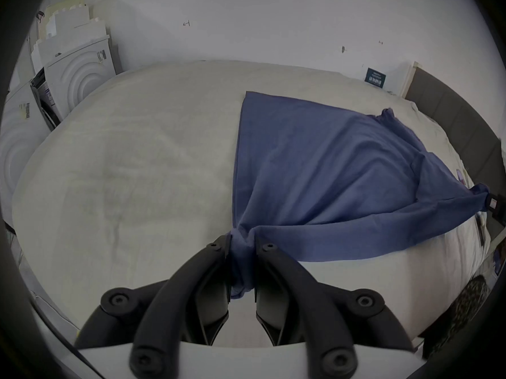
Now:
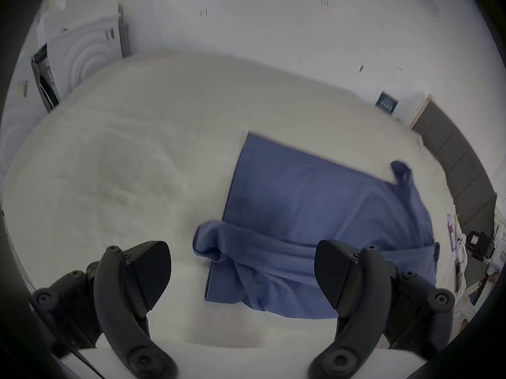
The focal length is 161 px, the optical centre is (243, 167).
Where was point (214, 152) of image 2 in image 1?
[209, 127]
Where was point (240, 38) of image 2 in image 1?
[224, 41]
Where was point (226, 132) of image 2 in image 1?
[218, 112]
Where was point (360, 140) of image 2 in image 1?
[350, 107]
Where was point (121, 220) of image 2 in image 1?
[125, 192]
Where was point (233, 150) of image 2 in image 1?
[226, 124]
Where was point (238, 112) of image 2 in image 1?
[228, 97]
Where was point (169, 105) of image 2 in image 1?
[165, 100]
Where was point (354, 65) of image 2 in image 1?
[335, 47]
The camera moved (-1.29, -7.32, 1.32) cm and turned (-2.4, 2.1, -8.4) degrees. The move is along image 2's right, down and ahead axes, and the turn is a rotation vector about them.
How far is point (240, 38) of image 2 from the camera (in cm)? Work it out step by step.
Match in image 1: (224, 41)
Lens distortion: too large to triangulate
Depth ≈ 72.3 cm
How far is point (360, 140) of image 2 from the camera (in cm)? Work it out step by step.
Match in image 1: (350, 107)
Lens distortion: too large to triangulate
Depth ≈ 41.0 cm
